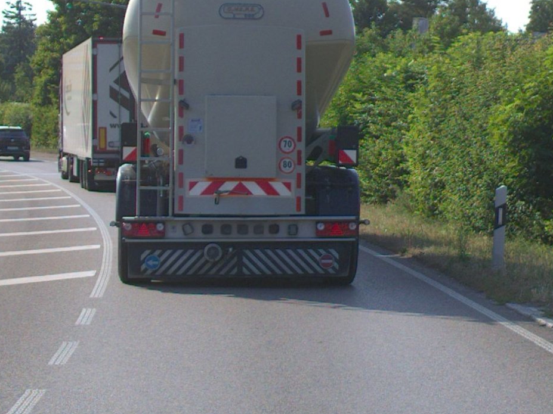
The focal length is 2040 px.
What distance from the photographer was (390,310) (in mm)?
18726

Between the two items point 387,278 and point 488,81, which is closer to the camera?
point 387,278

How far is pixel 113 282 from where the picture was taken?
70.7 feet

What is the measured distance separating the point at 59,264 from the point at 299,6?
5419 millimetres

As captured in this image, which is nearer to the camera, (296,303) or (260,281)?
(296,303)

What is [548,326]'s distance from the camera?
56.8 feet

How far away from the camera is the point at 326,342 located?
51.3ft

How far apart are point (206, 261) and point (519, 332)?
15.8 feet

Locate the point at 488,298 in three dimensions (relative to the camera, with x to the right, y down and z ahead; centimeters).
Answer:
(212, 92, 2046)

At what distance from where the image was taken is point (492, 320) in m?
17.9

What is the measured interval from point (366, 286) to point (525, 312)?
2.95 m

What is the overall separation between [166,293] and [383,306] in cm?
232

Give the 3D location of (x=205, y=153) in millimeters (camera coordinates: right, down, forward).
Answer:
(-718, -538, 20770)

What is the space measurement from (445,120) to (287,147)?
18.4m

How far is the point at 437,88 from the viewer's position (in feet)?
142

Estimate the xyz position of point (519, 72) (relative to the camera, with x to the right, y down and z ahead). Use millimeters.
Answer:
(3836, -2105, 32076)

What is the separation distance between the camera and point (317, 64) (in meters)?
21.0

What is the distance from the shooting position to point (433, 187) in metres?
40.4

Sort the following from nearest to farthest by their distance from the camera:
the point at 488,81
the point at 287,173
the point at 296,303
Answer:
the point at 296,303 → the point at 287,173 → the point at 488,81

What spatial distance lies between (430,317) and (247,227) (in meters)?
3.26

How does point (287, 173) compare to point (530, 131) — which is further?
point (530, 131)

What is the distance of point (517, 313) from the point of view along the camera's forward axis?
1855 centimetres

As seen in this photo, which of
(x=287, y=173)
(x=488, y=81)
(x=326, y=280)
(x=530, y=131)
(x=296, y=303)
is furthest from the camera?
(x=488, y=81)
